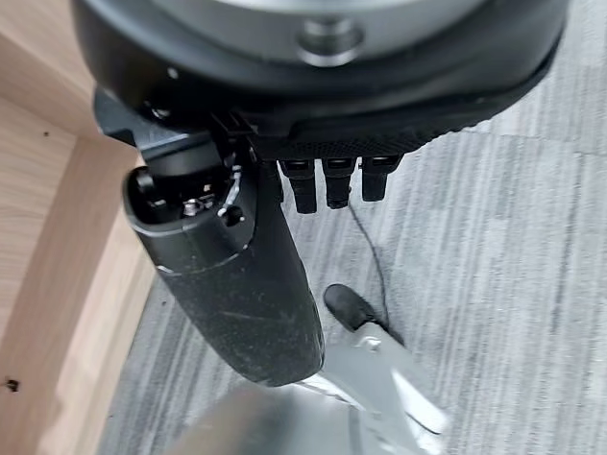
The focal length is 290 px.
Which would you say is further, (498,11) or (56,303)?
(56,303)

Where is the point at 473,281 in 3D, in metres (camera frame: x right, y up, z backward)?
(0.310, -0.099, -0.527)

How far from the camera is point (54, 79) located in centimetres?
45.1

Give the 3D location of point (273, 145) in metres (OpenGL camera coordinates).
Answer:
(-0.007, 0.020, -0.069)

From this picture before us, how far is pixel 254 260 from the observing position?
8.1cm

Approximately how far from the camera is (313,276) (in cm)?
59.5

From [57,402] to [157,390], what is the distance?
0.205m

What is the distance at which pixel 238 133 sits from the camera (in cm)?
6.5

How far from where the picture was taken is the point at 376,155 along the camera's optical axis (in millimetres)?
79

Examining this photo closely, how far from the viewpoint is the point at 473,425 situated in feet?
1.573

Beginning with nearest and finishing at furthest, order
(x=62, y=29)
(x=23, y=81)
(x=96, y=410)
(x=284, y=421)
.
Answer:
(x=284, y=421) → (x=62, y=29) → (x=23, y=81) → (x=96, y=410)

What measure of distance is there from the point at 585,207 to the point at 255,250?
26.54 inches

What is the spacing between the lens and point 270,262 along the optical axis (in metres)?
0.085

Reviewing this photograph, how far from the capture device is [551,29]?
0.053 m

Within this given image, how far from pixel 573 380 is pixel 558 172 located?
1.190ft

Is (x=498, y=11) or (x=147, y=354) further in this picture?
(x=147, y=354)

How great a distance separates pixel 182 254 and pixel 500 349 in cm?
59.9

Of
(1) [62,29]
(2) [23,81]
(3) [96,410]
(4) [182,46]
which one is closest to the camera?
(4) [182,46]

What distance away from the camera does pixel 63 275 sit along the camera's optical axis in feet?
2.116

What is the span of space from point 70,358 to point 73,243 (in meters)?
0.251

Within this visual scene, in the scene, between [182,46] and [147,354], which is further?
[147,354]

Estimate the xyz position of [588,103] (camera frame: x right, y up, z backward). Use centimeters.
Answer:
(54.3, 23.7, -54.8)

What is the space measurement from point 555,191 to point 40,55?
33.46 inches
